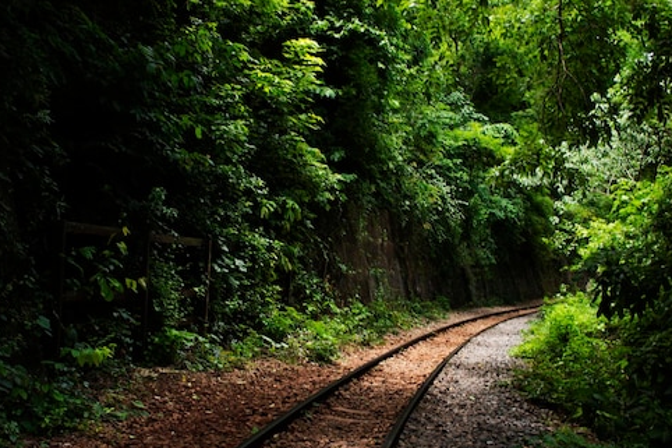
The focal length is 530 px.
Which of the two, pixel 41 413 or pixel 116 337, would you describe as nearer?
pixel 41 413

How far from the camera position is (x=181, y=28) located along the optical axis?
8259 mm

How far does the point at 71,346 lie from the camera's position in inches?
251

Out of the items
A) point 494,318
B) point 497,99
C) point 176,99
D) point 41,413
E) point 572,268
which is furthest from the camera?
point 497,99

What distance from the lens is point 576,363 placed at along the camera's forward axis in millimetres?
8573

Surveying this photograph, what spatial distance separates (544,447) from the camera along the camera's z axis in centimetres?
526

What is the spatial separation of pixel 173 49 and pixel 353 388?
17.8ft

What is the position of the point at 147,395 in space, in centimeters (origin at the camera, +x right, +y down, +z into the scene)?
(-235, 213, 667)

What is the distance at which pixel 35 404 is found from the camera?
17.5 ft

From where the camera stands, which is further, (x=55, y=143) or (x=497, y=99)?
(x=497, y=99)

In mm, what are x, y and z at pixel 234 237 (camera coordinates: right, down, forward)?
(-1914, 268, 10193)

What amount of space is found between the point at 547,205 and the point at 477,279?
760 cm

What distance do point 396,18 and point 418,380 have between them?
10248 mm

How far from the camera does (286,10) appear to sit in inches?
468

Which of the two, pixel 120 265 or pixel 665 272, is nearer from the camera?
pixel 665 272

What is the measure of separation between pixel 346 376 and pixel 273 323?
281 cm

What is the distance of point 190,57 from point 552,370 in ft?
25.0

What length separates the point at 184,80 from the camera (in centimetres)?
711

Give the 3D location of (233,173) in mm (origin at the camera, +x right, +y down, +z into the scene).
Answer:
(-1848, -904, 9739)

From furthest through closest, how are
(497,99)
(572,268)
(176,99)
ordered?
(497,99) → (572,268) → (176,99)

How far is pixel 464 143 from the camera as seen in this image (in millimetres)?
21859

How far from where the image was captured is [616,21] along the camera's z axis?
718cm

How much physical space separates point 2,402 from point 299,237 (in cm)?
805
